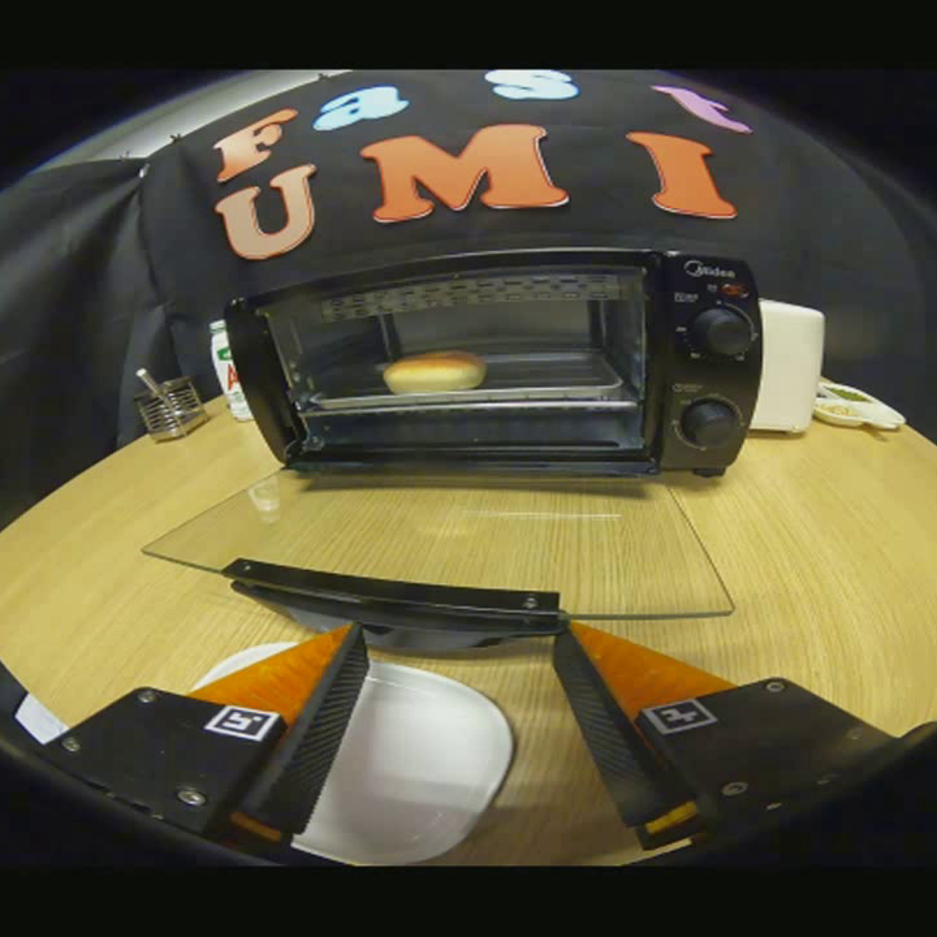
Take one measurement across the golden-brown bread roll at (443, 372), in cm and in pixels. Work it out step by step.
True span ≈ 7.9 cm
Edges: (383, 378), (485, 368)
Span in pixels = √((485 - 383)² + (378 - 368)²) = 102 px
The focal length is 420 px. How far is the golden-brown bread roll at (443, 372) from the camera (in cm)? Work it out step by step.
Distance from the camera = focal length · true span / span in pixels = 420 · 7.9 / 102 = 32.5 cm
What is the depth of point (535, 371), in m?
0.341
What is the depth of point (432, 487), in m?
0.331
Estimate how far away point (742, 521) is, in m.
0.233
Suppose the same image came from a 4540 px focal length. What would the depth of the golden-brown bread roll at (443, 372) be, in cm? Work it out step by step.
Distance from the camera = focal length · true span / span in pixels = 4540 · 7.9 / 102 = 351.6 cm
